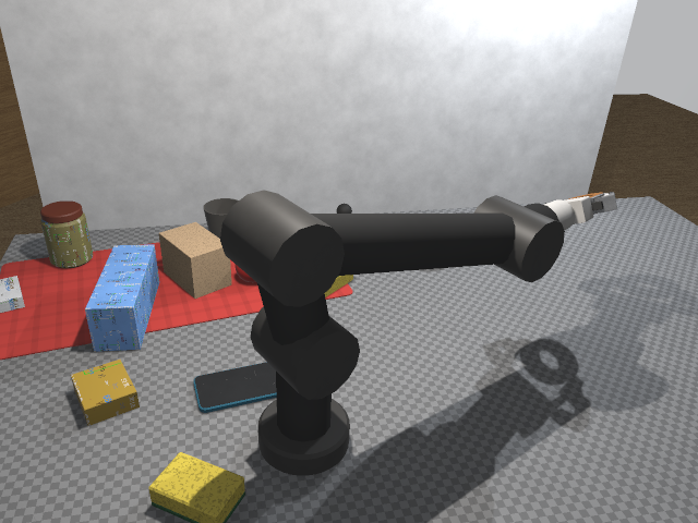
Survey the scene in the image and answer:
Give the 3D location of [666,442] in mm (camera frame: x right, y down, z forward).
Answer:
(414, 237, 776)

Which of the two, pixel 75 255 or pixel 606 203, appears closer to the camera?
pixel 606 203

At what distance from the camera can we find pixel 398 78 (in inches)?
58.01

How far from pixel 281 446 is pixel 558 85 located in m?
1.281

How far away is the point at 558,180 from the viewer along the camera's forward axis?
1.726 m

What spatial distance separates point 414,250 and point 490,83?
103.0cm

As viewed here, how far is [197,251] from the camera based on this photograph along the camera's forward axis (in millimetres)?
995

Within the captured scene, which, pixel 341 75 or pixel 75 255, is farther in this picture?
pixel 341 75

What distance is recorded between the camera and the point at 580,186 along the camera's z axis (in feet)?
5.756

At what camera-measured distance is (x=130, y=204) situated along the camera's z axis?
1483 mm

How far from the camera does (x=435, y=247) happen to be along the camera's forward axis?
668 millimetres

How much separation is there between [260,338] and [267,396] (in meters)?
0.175

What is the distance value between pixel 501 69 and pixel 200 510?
4.229ft

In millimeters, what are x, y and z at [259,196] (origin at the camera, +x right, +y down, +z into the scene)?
(-90, -65, 594)

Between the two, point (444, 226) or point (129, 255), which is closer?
point (444, 226)

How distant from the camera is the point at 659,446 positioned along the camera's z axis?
2.527ft

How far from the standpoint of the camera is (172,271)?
1.053 m
